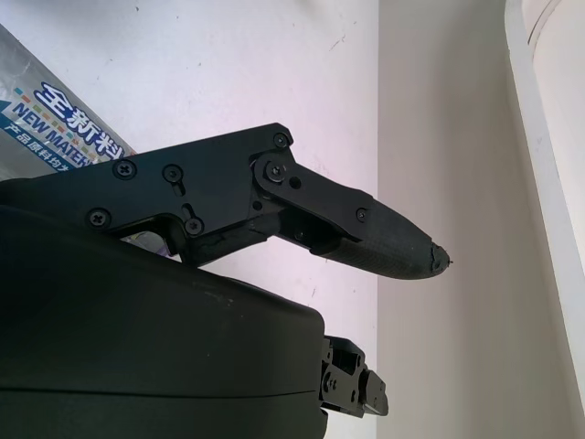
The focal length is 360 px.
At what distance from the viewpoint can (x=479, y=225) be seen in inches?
20.11

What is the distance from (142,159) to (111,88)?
153mm

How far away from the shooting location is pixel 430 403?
45.3 centimetres

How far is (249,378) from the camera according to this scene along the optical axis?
7.1cm

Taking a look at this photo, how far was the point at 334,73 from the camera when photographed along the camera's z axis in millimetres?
476

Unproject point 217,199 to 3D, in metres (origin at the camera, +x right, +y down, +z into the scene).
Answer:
(-0.018, -0.004, 0.078)

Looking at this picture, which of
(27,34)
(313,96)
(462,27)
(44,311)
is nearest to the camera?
(44,311)

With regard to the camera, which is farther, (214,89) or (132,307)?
(214,89)

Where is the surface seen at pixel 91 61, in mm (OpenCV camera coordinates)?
(-108, -82, 185)

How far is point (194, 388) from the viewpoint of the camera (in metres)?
0.063

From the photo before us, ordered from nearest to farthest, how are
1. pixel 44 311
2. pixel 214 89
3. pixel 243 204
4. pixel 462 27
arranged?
pixel 44 311
pixel 243 204
pixel 214 89
pixel 462 27

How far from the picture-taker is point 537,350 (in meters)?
0.426

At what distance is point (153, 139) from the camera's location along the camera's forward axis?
214mm

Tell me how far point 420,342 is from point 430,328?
0.022m

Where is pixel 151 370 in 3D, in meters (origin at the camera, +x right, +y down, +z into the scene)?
(-0.024, 0.024, 0.058)

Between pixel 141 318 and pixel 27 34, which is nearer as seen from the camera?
pixel 141 318

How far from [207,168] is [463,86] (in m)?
0.641

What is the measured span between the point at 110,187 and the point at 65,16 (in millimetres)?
164

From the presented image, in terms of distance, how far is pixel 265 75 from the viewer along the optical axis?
327 mm

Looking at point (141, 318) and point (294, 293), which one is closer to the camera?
point (141, 318)

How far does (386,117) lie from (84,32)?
53.1 centimetres

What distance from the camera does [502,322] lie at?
452 millimetres
